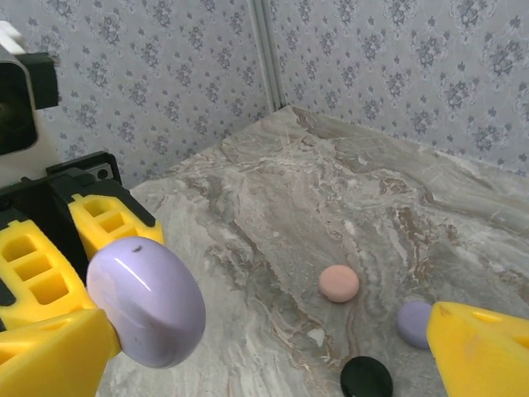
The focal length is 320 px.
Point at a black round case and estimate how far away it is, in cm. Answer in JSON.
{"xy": [366, 378], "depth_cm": 30.7}
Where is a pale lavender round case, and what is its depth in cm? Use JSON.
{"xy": [412, 322], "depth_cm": 34.0}
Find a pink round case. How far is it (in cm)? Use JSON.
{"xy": [339, 283], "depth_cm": 39.6}
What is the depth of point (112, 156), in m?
0.190
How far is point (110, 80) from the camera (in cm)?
66.4
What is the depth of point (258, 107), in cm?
92.1
